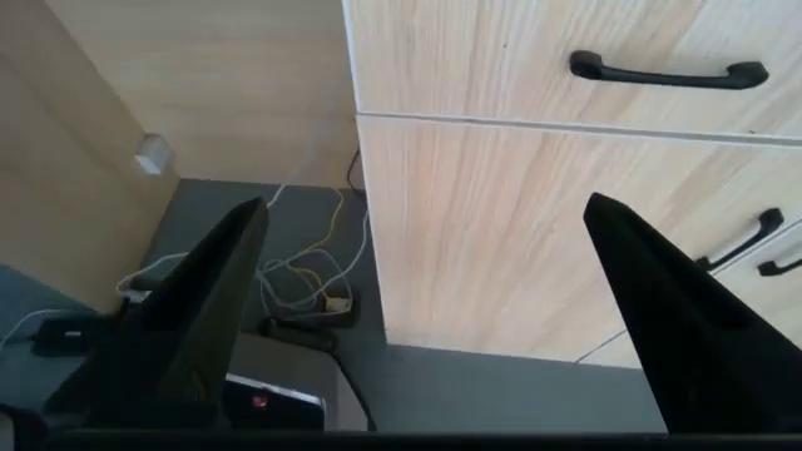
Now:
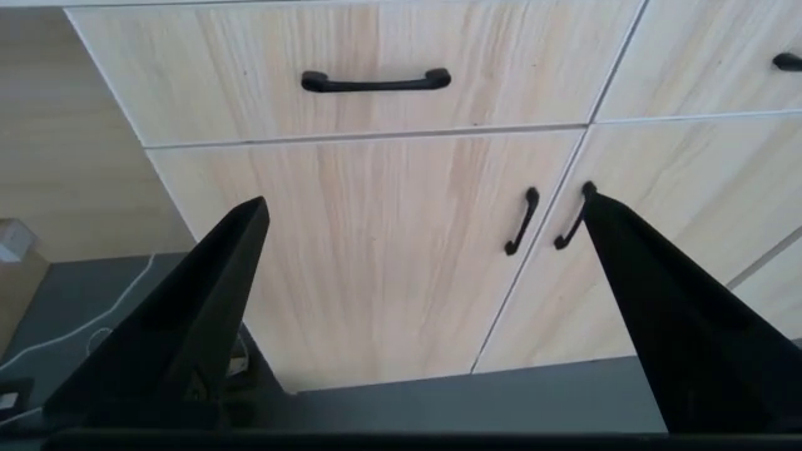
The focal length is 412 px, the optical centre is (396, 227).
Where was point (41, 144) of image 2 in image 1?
[187, 70]
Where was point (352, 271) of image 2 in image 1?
[512, 254]
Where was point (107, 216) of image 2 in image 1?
[231, 144]
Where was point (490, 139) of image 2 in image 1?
[765, 150]
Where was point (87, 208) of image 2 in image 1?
[215, 135]
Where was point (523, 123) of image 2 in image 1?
out of view
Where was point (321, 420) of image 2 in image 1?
[421, 374]
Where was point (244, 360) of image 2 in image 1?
[348, 301]
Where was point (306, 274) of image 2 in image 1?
[464, 251]
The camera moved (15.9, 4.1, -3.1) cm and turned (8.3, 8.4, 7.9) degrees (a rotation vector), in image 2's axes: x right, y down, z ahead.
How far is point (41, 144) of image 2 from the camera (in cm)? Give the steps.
In image 1: (187, 70)
Lens distortion: small
With the camera's turn undone = (187, 70) rotated by (-8.3, -8.4, -7.9) degrees = (98, 159)
Shift in x = 98 − 41 = 57 px
Pixels from centre = 98 − 396 = -298 px
Depth = (focal length × move right − pixels from centre × move ahead) ÷ shift = (412 × 15.9 − (-298) × (-3.1)) ÷ 57 = (6550.8 − 923.8) ÷ 57 = 5627 ÷ 57 = 98.7 cm
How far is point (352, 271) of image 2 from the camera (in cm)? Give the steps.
In image 1: (512, 254)
Lens distortion: small
With the camera's turn undone = (512, 254) rotated by (-8.3, -8.4, -7.9) degrees = (457, 301)
Shift in x = 457 − 352 = 105 px
Pixels from centre = 457 − 396 = 61 px
Depth = (focal length × move right − pixels from centre × move ahead) ÷ shift = (412 × 15.9 − 61 × (-3.1)) ÷ 105 = (6550.8 − (-189.1)) ÷ 105 = 6739.9 ÷ 105 = 64.2 cm
